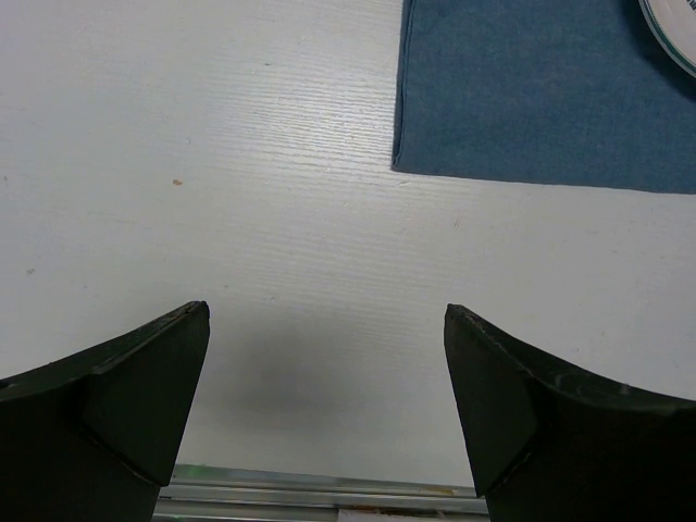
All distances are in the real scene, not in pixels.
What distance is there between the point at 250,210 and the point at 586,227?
0.247m

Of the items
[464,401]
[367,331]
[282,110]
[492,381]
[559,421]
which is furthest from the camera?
[367,331]

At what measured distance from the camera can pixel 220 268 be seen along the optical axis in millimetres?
303

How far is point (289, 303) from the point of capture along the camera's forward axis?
309 mm

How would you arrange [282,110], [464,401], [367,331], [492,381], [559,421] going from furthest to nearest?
1. [367,331]
2. [282,110]
3. [464,401]
4. [492,381]
5. [559,421]

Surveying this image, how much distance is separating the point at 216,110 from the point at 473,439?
26.2 centimetres

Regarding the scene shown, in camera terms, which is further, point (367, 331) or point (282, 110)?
point (367, 331)

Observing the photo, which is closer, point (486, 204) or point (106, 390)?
point (106, 390)

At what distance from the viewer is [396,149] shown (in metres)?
0.298

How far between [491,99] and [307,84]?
0.422 feet

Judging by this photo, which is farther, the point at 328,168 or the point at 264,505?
the point at 264,505

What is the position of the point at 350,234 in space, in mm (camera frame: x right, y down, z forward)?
(8, -22, 306)

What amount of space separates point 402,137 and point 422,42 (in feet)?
0.218

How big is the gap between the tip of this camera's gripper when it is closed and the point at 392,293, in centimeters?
16.8

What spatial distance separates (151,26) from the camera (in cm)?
28.2

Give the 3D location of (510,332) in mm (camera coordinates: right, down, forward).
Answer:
(129, 51, 321)

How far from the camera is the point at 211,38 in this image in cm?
28.5

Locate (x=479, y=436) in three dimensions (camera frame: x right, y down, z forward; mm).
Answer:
(37, 45, 112)

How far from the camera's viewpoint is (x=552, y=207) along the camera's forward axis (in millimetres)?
312

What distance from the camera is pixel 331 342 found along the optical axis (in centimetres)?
31.4

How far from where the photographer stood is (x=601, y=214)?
315 millimetres

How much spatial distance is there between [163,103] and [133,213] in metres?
0.078

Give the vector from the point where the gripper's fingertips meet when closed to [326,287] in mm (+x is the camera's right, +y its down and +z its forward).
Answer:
(-4, -1, 160)

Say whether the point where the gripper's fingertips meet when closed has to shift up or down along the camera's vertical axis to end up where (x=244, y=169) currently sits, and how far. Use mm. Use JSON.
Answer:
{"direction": "up", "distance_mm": 83}

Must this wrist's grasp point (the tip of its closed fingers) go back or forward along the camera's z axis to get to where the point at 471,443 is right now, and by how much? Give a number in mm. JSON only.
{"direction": "back", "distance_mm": 32}

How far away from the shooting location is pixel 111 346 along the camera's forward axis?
101 millimetres

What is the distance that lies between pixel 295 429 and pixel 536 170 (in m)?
0.260
